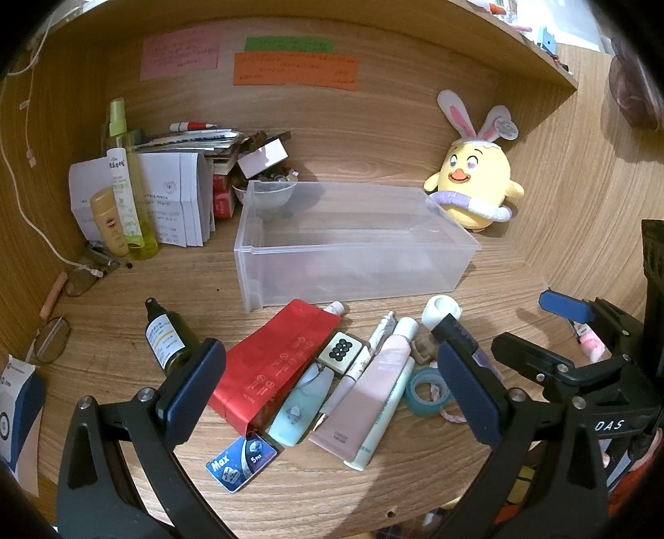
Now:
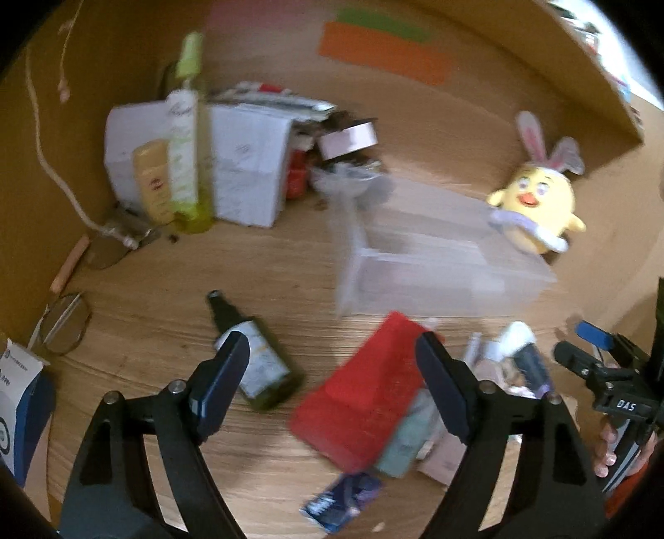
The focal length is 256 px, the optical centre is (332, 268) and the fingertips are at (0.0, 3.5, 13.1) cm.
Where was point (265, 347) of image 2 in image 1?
[171, 331]
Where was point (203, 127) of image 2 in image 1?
[137, 172]
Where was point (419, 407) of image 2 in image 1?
[309, 381]
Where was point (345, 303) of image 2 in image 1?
[248, 297]
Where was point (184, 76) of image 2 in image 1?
[115, 135]
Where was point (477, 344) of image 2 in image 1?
[387, 322]
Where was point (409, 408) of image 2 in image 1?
[298, 381]
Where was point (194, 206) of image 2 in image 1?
[141, 237]
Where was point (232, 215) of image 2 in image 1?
[172, 240]
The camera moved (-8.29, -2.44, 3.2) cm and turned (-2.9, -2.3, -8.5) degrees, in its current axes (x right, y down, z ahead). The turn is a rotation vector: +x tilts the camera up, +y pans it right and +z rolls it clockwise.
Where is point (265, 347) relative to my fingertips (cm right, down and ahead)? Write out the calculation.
Same point in image 1: (171, 331)
Lens distortion: too large to triangulate
Depth ≈ 14.1 cm
Right of the camera ≈ -3.9 cm
Down from the camera ≈ 4.6 cm
Offset = (right, down, depth) - fingertips = (-3.9, 4.6, 14.1) - (0.0, 3.5, 13.1) = (-3.9, 1.1, 1.0) cm
Between the fingers? maybe
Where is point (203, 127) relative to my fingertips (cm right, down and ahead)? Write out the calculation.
Same point in image 1: (137, 172)
Lens distortion: too large to triangulate
Depth ≈ 19.9 cm
Right of the camera ≈ -12.5 cm
Down from the camera ≈ -13.7 cm
Offset = (right, down, depth) - fingertips = (-12.5, -13.7, 19.9) - (0.0, 3.5, 13.1) = (-12.5, -17.2, 6.8) cm
Between the fingers? no
